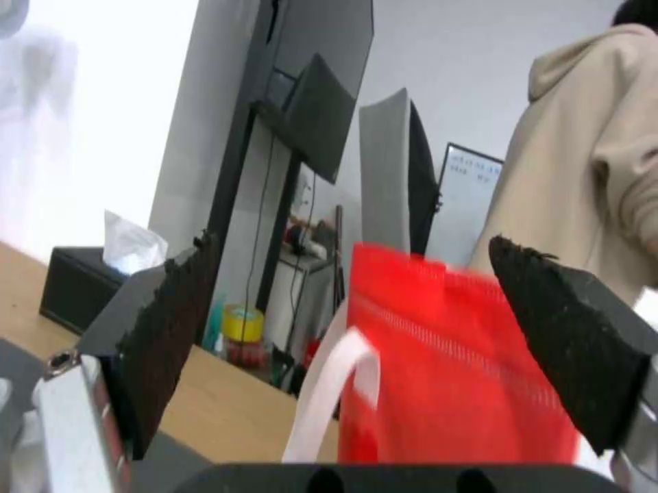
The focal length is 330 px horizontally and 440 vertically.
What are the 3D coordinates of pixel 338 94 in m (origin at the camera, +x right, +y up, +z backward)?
(0.039, 0.456, -1.345)

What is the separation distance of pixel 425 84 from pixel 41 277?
2.763 m

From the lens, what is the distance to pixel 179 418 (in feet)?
1.594

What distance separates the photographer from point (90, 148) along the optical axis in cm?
75.7

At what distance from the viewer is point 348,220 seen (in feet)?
9.473

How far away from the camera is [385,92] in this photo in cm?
288.3

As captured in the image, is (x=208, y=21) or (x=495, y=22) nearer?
(x=208, y=21)

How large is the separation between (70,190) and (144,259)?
0.320 metres

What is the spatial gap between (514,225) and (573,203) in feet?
0.393

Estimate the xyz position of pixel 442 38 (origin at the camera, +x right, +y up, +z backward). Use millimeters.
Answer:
(950, 1296, -2779)

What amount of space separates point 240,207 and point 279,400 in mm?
533

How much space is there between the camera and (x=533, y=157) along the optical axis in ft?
2.573

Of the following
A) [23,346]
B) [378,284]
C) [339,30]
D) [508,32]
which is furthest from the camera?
[508,32]

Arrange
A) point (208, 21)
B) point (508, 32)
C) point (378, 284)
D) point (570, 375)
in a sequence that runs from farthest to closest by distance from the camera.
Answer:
point (508, 32)
point (208, 21)
point (378, 284)
point (570, 375)

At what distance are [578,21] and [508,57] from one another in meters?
0.516

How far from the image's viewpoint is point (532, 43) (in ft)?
8.611

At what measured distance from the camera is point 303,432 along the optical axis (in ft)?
0.613

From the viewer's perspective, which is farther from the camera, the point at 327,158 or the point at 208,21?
the point at 327,158

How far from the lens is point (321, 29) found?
1048 millimetres

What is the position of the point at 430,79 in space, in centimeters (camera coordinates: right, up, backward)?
(85.9, 104.9, -280.5)

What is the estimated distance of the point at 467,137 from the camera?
9.008 ft

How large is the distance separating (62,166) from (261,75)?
492 mm

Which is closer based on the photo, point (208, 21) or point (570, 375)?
point (570, 375)
